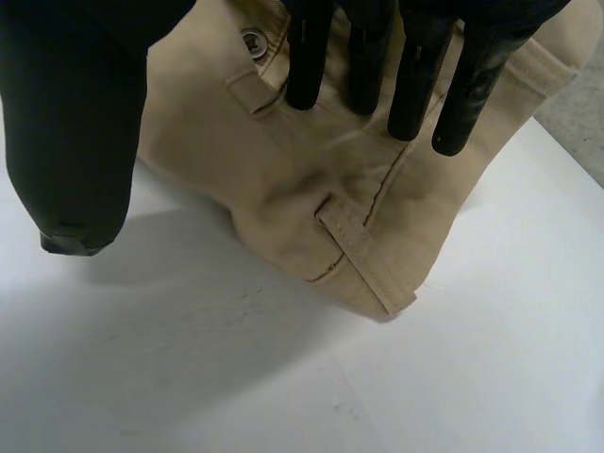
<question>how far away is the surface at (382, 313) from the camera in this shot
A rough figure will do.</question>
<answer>16 cm.</answer>
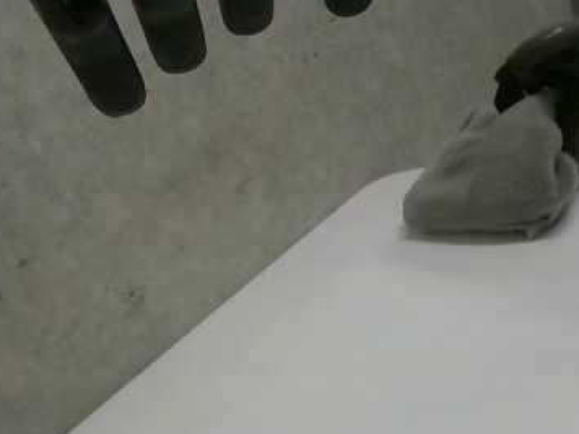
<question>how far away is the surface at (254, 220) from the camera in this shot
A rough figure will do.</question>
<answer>85 cm.</answer>
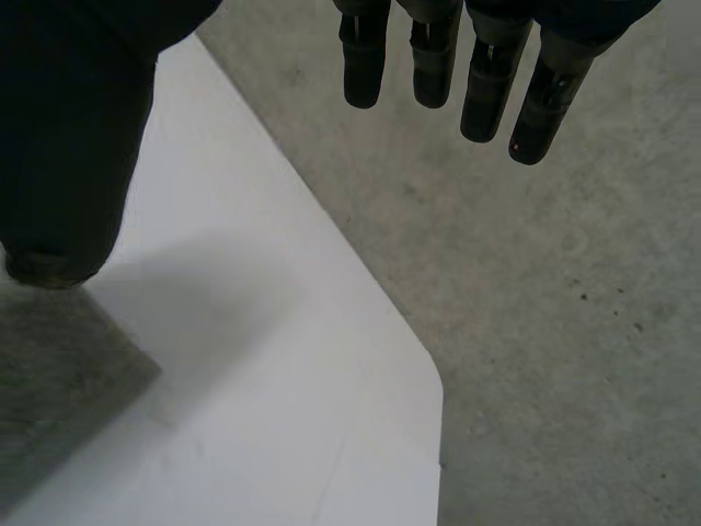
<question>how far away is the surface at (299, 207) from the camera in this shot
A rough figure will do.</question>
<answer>51 cm.</answer>
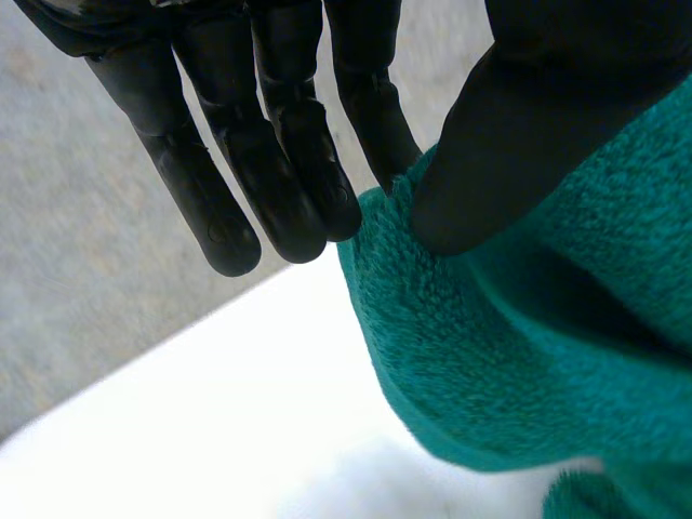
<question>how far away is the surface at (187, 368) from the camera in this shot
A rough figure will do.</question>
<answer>53 cm.</answer>
